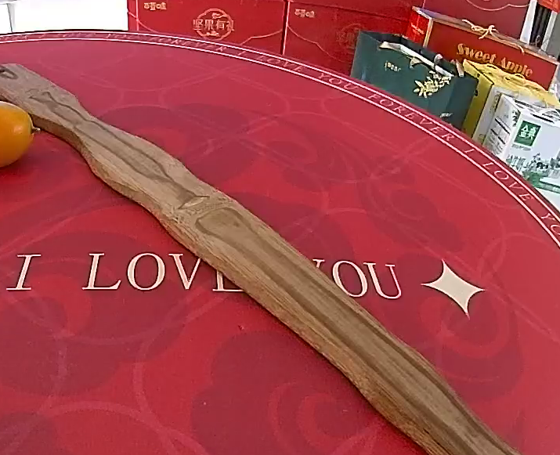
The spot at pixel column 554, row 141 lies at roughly 121 cm from the camera.
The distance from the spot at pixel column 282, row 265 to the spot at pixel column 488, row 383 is 8 cm.
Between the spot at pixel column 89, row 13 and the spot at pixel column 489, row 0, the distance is 122 cm.
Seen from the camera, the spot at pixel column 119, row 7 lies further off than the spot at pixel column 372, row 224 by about 113 cm.
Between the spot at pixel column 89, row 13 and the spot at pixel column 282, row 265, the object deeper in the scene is the spot at pixel column 89, row 13.
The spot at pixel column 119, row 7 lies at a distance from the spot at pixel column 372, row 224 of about 141 cm.
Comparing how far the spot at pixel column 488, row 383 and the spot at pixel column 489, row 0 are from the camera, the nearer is the spot at pixel column 488, row 383.
